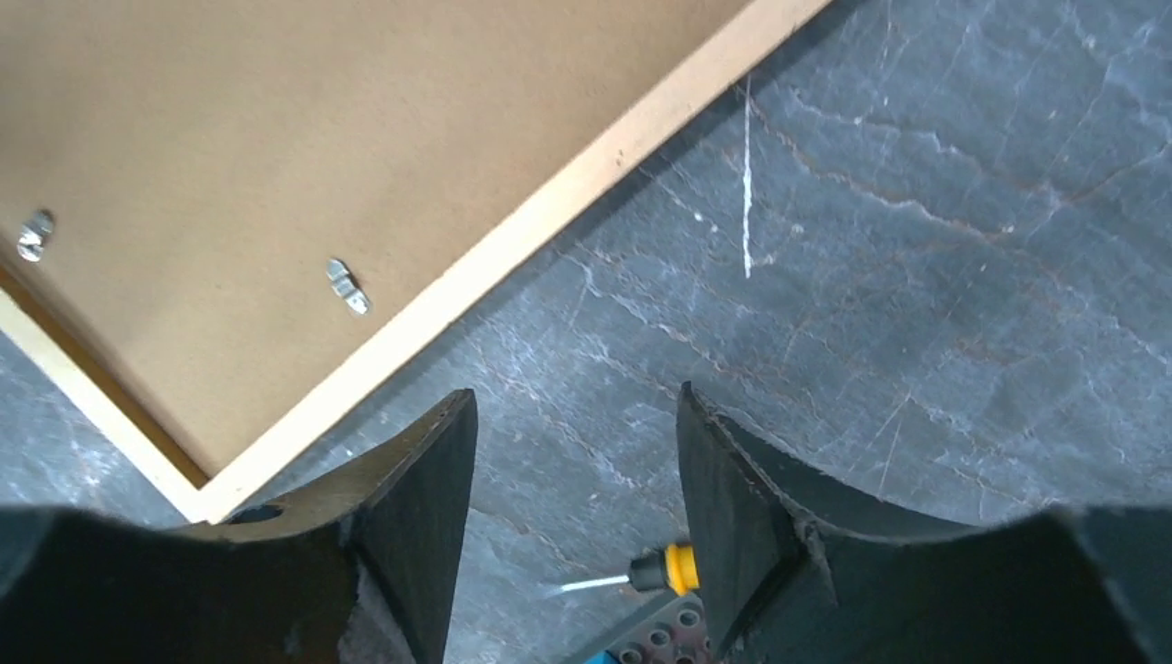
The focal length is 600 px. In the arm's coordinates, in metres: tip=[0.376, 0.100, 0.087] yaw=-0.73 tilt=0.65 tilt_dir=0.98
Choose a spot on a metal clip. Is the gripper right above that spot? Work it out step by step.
Metal clip: at (343, 284)
Going straight down, the gripper lands at: (601, 326)
Error right in the image: about -0.098 m
Error up in the image: about 0.016 m
Image right, in the arm's axes = (cos(yaw), sin(yaw)) = (cos(-0.73), sin(-0.73)) = (0.745, -0.667)
Image up, in the arm's axes = (-sin(yaw), cos(yaw)) = (0.667, 0.745)
Move = error right * image right + error up * image up = -0.098 * (0.745, -0.667) + 0.016 * (0.667, 0.745) = (-0.062, 0.077) m
Goal = tip + move = (0.376, 0.100) + (-0.062, 0.077) = (0.314, 0.177) m
Length of the move = sqrt((-0.062)^2 + 0.077^2) = 0.099 m
Lined up (within 0.02 m)? 0.099 >= 0.02, so no
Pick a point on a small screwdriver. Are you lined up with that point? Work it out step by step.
Small screwdriver: at (661, 570)
Going straight down, the gripper lands at: (601, 326)
Error right in the image: about 0.026 m
Error up in the image: about -0.101 m
Image right, in the arm's axes = (cos(yaw), sin(yaw)) = (cos(-0.73), sin(-0.73)) = (0.745, -0.667)
Image up, in the arm's axes = (-sin(yaw), cos(yaw)) = (0.667, 0.745)
Move = error right * image right + error up * image up = 0.026 * (0.745, -0.667) + (-0.101) * (0.667, 0.745) = (-0.048, -0.093) m
Goal = tip + move = (0.376, 0.100) + (-0.048, -0.093) = (0.328, 0.007) m
Length of the move = sqrt((-0.048)^2 + (-0.093)^2) = 0.105 m
Lined up (within 0.02 m)? 0.105 >= 0.02, so no
